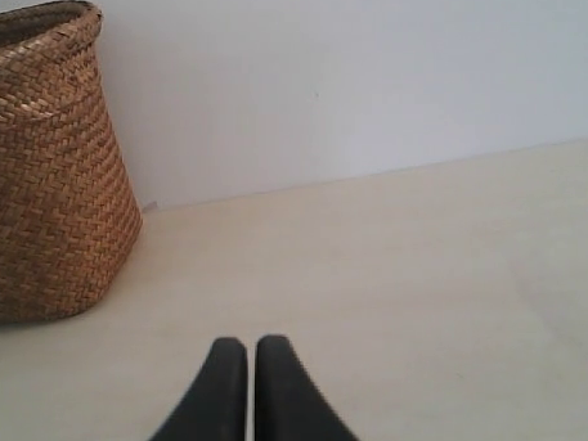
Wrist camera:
Estimate depth: the spot at pixel [580, 436]. Answer in a sentence.
The camera is 0.333 metres from the spot at pixel [580, 436].
Tell me how far into the scene the spot at pixel [412, 167] sits, measured from the camera. Answer in a sentence.
It's about 0.662 metres away.
depth from camera for the spot at pixel [470, 185]
Tell me briefly.
About 0.600 metres from the camera.
does the spot at pixel [17, 12] exceed 0.3 metres in distance from the camera
(yes/no)
yes
How far from the camera would you say the spot at pixel [427, 311] is? Tell me briefly.
Depth: 0.445 metres.
From where the camera is, is the spot at pixel [423, 435] the more distant one compared to the spot at pixel [386, 297]? (yes/no)
no
